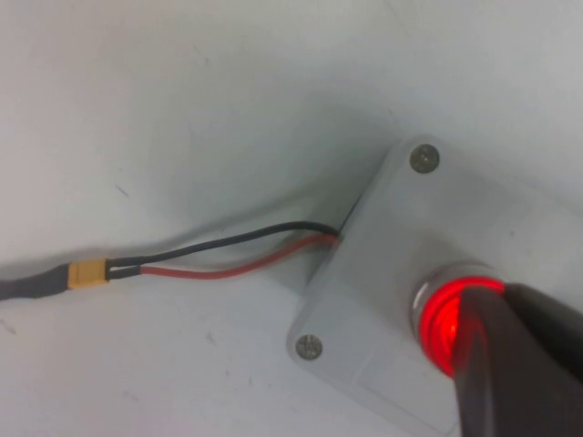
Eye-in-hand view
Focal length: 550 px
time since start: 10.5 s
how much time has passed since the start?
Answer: 10.5 s
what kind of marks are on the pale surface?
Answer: faint scuffs and scratches
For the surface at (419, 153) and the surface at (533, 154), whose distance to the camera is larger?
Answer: The surface at (533, 154).
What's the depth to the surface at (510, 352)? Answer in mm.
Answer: 73 mm.
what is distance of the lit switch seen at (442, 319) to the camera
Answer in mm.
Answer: 130 mm.
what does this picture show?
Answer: a grey box with a glowing red button on a pale surface, with a red and a black wire coming out of it and a dark gripper in the corner.
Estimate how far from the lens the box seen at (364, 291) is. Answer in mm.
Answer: 148 mm.
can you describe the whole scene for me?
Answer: a light grey box with screws at its corners sits on a scuffed, whitish surface, and a round button on it glows red. a black wire and a red wire run from its side to a yellow connector on the left. dark gripper fingers reach in from the lower right, partly covering the button.
